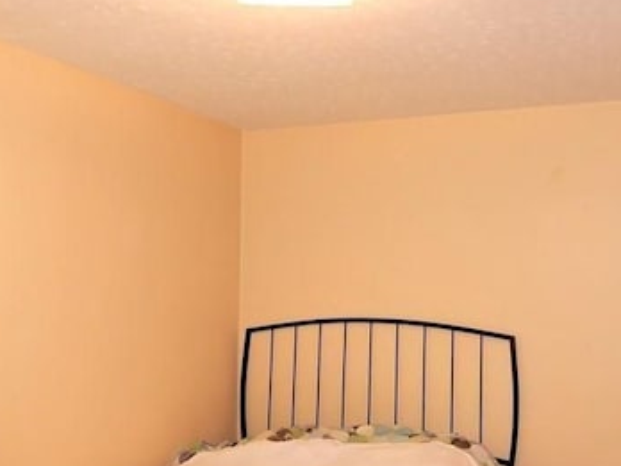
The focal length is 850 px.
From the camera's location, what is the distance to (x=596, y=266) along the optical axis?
4196mm

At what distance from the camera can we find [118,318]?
395cm

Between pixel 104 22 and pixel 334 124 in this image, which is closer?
pixel 104 22

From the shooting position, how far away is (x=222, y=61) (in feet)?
11.6

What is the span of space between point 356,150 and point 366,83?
36.8 inches

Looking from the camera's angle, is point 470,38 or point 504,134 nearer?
point 470,38

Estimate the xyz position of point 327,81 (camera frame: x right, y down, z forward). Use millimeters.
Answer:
(78, -678, 3846)

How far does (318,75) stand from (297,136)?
118 centimetres

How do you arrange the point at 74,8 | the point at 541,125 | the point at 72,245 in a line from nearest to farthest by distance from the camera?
the point at 74,8 < the point at 72,245 < the point at 541,125

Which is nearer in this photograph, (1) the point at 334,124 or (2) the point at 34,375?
(2) the point at 34,375

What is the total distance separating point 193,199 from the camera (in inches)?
179

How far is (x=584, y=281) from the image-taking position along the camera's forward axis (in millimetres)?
4213

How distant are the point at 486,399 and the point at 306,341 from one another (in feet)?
3.53

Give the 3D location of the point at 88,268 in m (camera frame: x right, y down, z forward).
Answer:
(-0.98, 0.16, 3.76)

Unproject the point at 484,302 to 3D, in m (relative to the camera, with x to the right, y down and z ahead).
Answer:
(0.92, 0.37, 4.41)

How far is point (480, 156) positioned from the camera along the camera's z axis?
446 cm

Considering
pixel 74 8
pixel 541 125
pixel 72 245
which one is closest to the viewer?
pixel 74 8

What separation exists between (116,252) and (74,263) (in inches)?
11.9

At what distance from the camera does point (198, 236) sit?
460cm

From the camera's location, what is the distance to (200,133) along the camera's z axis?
4.62 meters

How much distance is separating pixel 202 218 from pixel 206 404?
3.35 ft

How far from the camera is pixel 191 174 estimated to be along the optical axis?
4535 millimetres

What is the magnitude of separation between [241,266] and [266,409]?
0.85 meters
